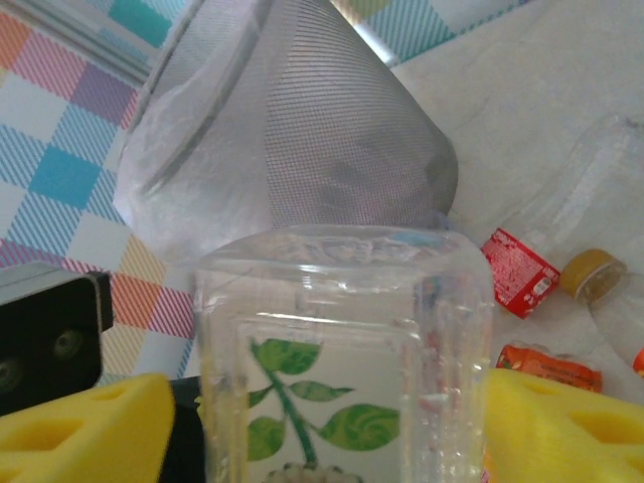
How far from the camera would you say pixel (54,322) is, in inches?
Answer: 5
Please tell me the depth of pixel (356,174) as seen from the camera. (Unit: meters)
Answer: 0.34
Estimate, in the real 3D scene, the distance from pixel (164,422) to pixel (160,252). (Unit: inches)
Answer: 9
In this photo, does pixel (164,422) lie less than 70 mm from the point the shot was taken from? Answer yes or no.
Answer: no
